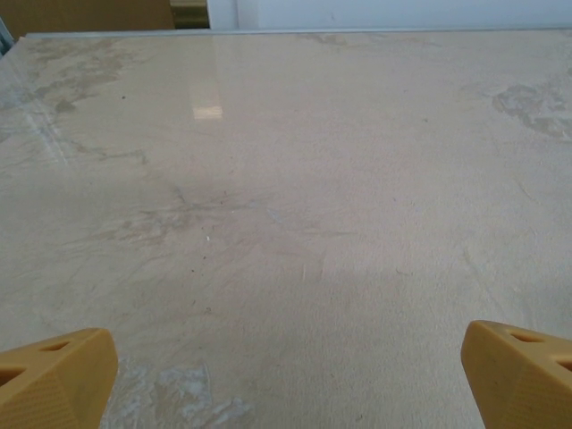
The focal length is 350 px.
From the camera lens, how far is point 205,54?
0.343 meters

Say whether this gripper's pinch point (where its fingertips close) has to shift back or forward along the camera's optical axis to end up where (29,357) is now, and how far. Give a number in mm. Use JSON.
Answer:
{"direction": "back", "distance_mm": 19}

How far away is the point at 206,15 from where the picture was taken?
1.485 ft

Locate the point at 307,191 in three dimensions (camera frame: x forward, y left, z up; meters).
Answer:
(0.225, -0.016, 0.014)

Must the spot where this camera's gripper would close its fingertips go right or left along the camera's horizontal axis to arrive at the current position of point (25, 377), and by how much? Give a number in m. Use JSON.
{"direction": "left", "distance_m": 0.052}

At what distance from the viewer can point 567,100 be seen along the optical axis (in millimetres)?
297

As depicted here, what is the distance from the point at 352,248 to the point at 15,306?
0.577 feet

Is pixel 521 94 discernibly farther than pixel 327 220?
Yes

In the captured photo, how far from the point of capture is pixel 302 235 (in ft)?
0.663

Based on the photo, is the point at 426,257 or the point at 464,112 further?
the point at 464,112

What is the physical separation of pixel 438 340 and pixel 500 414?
8.9 centimetres

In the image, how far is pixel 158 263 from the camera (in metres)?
0.189

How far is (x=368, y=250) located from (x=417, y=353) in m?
0.058

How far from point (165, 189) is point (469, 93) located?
266 millimetres

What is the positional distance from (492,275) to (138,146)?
241 millimetres

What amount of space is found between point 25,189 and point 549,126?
383mm

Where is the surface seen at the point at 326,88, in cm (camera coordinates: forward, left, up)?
(30.6, -3.8, 11.0)

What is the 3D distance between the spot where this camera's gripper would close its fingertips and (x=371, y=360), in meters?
0.081

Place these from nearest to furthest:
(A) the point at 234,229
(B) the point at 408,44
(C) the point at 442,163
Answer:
(A) the point at 234,229, (C) the point at 442,163, (B) the point at 408,44

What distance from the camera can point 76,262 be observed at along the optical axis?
189 mm

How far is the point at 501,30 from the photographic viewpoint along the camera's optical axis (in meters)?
0.388

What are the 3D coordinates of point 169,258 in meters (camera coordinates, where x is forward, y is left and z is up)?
(0.191, 0.062, -0.024)

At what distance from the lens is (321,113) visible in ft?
0.920

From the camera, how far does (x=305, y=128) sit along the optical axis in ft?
0.879

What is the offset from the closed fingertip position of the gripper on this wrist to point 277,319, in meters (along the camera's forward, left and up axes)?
(0.077, 0.005, -0.016)

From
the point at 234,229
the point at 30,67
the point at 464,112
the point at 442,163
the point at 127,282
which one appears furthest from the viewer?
the point at 30,67

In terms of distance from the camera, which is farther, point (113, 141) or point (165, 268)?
point (113, 141)
